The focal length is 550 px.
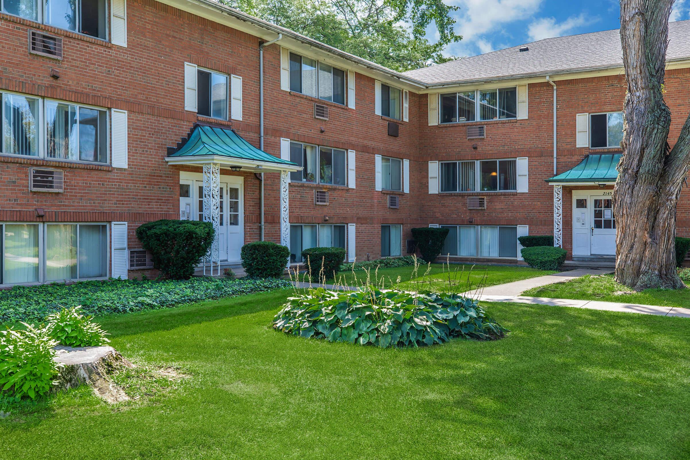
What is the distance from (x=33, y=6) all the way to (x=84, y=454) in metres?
9.81

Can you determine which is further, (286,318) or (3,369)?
(286,318)

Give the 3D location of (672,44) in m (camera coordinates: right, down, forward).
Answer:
(10.71, -6.08, 18.16)

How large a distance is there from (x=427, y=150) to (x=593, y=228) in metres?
6.51

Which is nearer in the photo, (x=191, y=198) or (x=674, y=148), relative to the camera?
(x=674, y=148)

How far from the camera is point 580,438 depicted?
3.87 metres

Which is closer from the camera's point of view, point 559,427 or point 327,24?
point 559,427

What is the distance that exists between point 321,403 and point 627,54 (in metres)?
10.4

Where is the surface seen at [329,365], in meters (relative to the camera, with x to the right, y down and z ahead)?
(-0.16, 1.39, 5.69)

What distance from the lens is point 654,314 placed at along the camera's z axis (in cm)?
866

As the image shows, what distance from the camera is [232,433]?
12.9 ft

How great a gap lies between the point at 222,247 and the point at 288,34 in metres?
5.85

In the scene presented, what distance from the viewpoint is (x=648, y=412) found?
4359 mm

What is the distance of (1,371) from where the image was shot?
4258 mm

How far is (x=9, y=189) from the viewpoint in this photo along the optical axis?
1004cm

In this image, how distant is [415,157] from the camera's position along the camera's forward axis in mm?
21141

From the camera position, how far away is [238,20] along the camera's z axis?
13.8m

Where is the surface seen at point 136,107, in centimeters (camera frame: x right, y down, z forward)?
(-451, -264, 1198)

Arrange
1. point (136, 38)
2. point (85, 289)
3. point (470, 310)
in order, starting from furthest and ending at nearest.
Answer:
point (136, 38), point (85, 289), point (470, 310)

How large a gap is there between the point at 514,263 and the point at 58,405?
1729 centimetres

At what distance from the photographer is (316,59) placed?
54.5 feet

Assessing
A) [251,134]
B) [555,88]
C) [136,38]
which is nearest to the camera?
[136,38]

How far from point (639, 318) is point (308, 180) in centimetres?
1027
